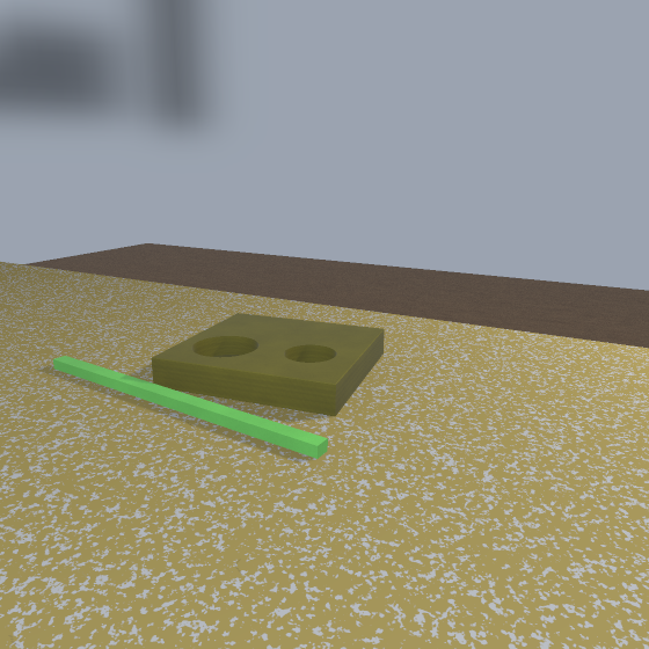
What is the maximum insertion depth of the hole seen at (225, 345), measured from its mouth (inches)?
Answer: 0.5
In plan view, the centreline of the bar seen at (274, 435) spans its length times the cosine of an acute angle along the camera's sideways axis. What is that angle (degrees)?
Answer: 33
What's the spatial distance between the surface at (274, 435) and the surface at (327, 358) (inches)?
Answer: 3.7
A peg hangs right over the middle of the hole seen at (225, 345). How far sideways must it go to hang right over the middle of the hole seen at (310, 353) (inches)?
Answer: 2.1
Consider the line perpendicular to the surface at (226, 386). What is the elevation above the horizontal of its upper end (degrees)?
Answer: 0
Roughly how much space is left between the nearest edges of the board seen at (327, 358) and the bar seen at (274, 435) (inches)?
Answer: 0.3
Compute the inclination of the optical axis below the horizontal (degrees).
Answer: 16
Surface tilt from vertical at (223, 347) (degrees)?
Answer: 0
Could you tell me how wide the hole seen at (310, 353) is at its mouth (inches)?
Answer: 1.2
